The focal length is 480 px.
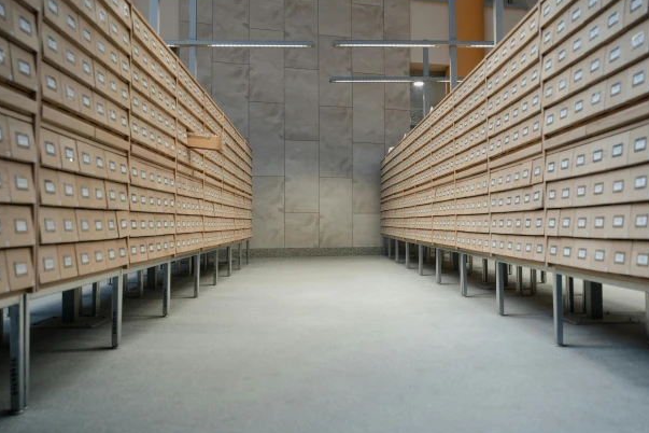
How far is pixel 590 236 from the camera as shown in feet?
10.0

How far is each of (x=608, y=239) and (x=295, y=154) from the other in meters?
10.1

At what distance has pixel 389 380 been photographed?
9.36ft

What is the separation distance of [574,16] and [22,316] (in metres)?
3.80

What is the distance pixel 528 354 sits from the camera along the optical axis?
3.42 meters

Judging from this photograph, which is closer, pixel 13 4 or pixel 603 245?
pixel 13 4

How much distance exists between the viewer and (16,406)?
7.95ft

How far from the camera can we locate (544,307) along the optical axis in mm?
5357

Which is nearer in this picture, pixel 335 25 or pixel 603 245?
pixel 603 245

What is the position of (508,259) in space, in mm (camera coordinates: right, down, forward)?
(1707, 392, 4472)

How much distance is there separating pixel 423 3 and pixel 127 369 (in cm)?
1297

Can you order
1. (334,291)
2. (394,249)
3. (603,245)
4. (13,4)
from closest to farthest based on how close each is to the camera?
(13,4), (603,245), (334,291), (394,249)

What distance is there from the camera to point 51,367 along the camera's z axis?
3.20m

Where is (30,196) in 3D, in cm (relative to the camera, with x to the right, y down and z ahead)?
(-150, -10, 248)

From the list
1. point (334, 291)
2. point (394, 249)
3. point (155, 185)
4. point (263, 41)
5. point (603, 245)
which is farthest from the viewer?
point (394, 249)

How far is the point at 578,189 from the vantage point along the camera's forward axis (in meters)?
3.21

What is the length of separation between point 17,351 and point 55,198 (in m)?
0.82

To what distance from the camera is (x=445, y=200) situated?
21.5 feet

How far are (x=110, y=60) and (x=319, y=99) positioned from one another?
9.54 metres

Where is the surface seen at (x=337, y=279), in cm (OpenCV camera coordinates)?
(21, 102, 787)

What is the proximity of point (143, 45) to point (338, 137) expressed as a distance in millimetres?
8901

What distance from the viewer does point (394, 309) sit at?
17.1 feet
